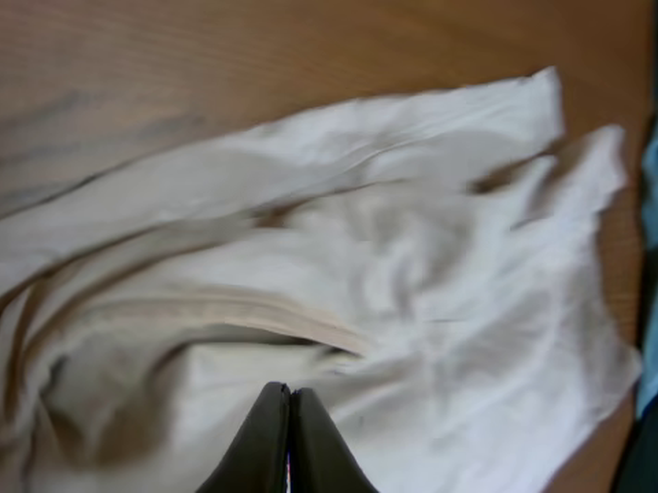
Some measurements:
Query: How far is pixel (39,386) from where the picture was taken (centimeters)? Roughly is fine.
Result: approximately 14 centimeters
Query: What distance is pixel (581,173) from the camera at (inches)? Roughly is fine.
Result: approximately 13 inches
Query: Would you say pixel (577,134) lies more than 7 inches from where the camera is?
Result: yes
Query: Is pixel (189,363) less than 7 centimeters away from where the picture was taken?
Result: no
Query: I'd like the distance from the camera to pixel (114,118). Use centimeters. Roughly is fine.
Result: approximately 17 centimeters
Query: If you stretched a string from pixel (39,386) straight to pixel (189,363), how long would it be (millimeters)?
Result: approximately 51 millimeters
